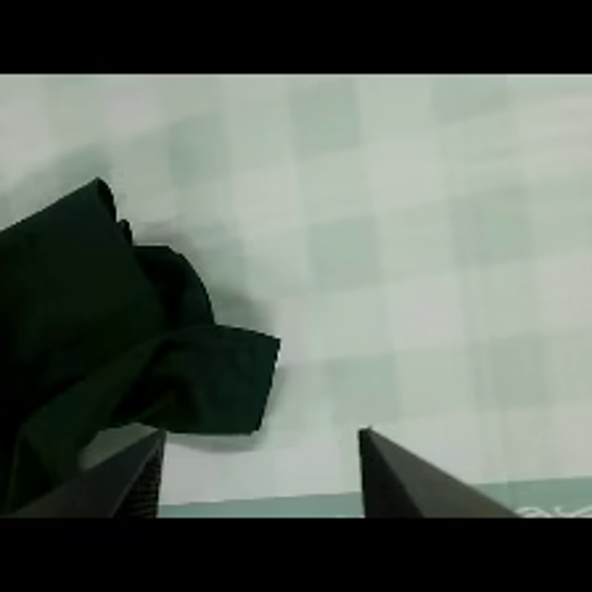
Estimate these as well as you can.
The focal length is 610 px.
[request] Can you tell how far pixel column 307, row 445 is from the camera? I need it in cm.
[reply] Roughly 37.1 cm
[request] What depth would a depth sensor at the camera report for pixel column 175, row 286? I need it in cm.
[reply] Roughly 36.9 cm
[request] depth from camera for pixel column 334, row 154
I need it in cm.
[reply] Roughly 35.3 cm
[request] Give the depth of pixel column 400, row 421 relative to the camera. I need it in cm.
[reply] Roughly 35.4 cm
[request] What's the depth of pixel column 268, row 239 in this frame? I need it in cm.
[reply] Roughly 36.9 cm
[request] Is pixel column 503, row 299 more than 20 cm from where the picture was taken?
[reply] Yes
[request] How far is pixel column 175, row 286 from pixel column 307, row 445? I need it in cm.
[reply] Roughly 12.6 cm
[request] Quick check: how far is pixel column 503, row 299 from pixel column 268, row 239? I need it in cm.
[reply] Roughly 13.9 cm
